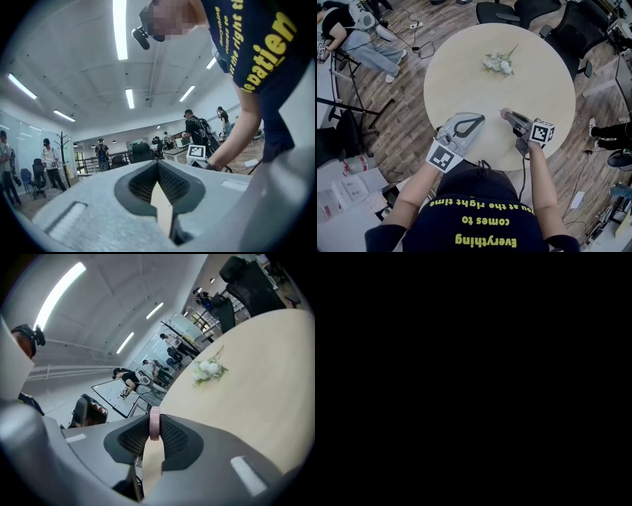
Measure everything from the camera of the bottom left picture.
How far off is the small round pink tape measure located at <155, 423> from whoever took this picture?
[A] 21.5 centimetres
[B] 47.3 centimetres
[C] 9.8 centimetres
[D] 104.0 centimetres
[C] 9.8 centimetres
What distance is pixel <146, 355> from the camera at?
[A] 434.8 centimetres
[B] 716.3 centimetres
[A] 434.8 centimetres
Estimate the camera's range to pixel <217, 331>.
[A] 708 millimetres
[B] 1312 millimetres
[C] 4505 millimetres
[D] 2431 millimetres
[D] 2431 millimetres
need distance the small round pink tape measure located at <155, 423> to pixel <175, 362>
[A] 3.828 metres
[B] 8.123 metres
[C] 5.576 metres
[A] 3.828 metres
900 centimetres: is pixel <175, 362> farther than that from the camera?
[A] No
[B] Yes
[A] No
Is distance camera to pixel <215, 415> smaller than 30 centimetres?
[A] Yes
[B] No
[A] Yes
